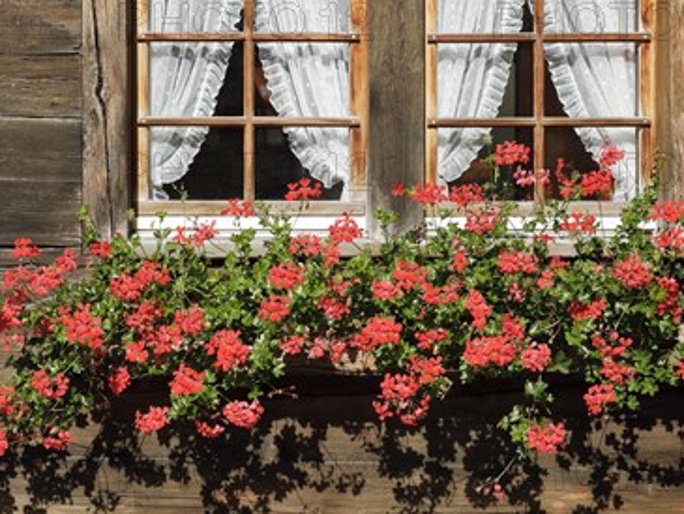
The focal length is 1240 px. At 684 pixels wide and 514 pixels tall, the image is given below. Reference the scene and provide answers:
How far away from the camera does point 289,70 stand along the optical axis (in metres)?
4.27

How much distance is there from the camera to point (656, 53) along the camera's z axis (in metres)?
4.28

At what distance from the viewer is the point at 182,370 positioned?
149 inches

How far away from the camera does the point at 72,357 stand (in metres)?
3.88

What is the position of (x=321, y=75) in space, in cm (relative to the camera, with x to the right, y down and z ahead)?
(-7, -62, 427)

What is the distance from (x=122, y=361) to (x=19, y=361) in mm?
359

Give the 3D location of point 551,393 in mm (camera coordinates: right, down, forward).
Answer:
(688, 445, 4108)

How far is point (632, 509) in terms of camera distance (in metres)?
4.17

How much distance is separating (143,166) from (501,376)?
1.41 meters

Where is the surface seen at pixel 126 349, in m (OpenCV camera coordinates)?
(-0.65, 0.28, 3.76)

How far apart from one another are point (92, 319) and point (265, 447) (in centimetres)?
76

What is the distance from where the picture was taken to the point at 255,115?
4.29 m

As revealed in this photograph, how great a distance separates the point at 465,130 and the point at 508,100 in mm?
196

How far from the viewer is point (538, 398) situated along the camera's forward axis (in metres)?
3.93

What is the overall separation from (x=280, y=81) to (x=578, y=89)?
1.03 metres

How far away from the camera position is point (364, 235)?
4.21 metres

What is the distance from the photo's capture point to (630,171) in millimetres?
4341

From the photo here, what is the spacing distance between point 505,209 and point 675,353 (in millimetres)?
704
